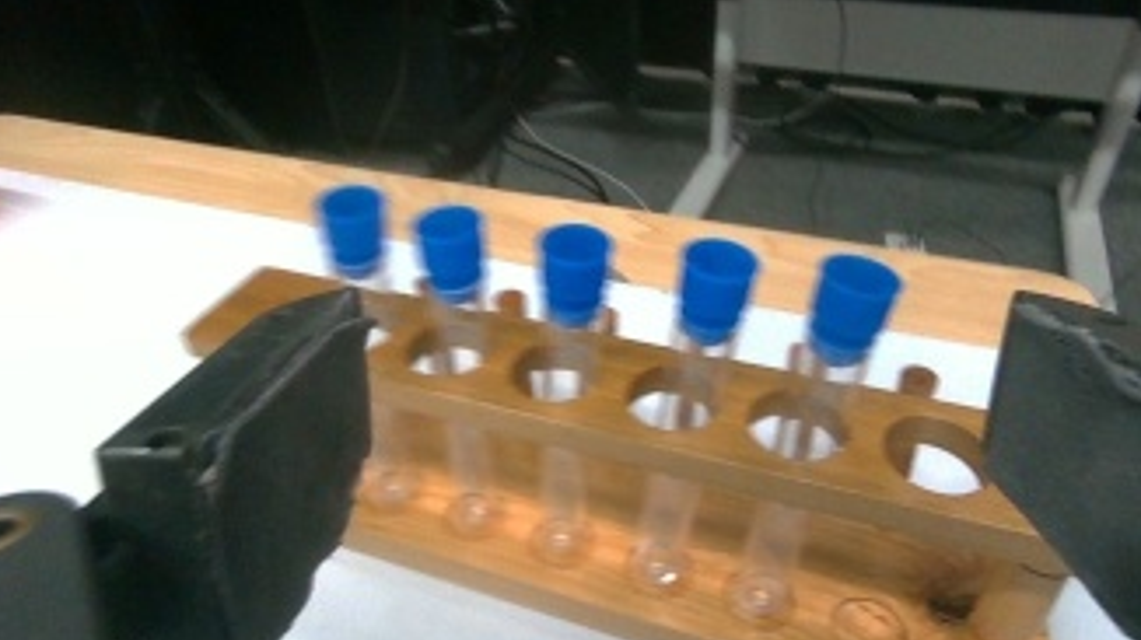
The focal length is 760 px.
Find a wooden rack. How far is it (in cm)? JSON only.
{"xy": [701, 477], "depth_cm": 17.1}
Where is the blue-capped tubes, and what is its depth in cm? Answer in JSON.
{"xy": [579, 271], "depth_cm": 16.1}
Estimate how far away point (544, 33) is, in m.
2.069
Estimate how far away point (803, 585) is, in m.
0.219
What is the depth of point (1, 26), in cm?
124.3
